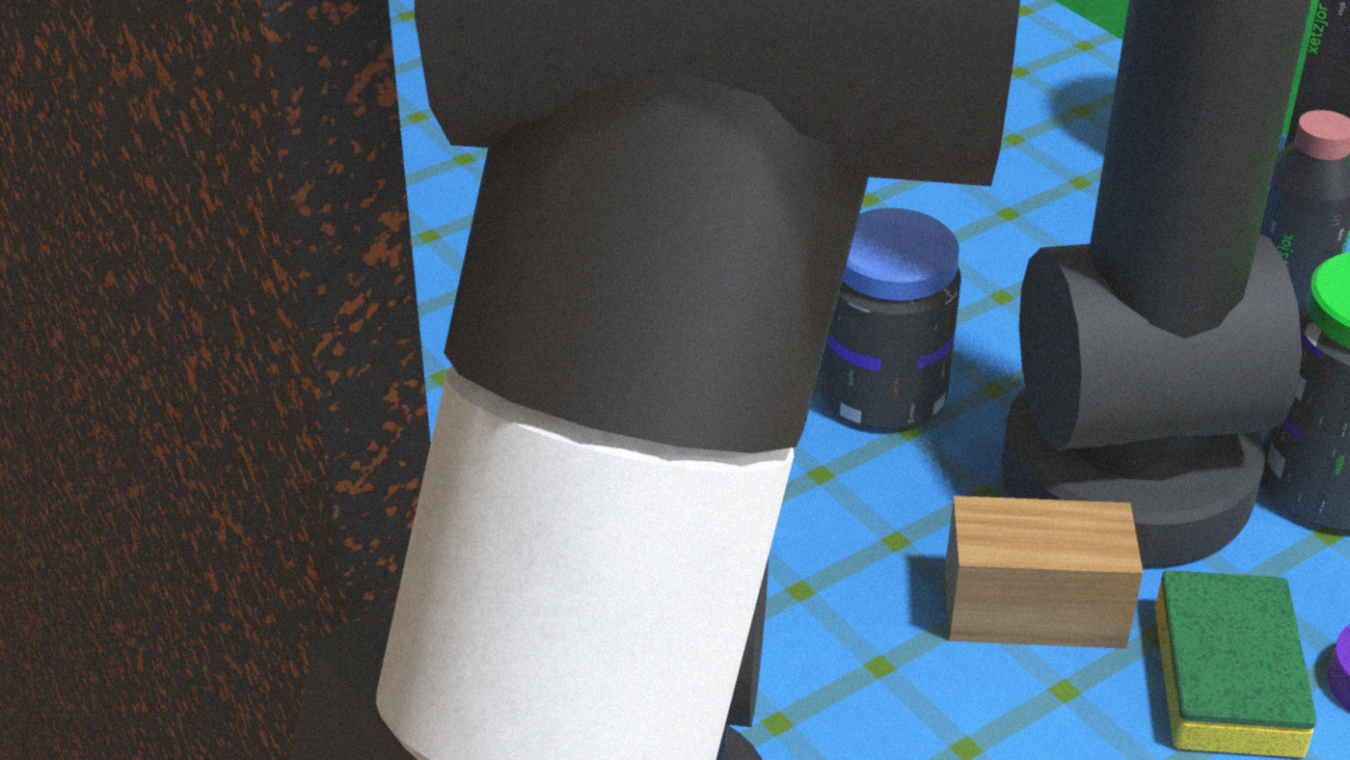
Operator: How far off is the point at (229, 553) from the bottle at (1310, 197)? (in inches) Round it.
Robot: 32 inches
Operator: Find the distance between the point at (478, 44) and the camera. (in inches) Round it.
Robot: 10 inches
Operator: Depth comparison between the sponge at (1233, 665) and the bottle at (1310, 197): which is farther?
Robot: the bottle
Operator: camera to the block at (1041, 572) distance pls
(in inches) Round it.
Robot: 36 inches
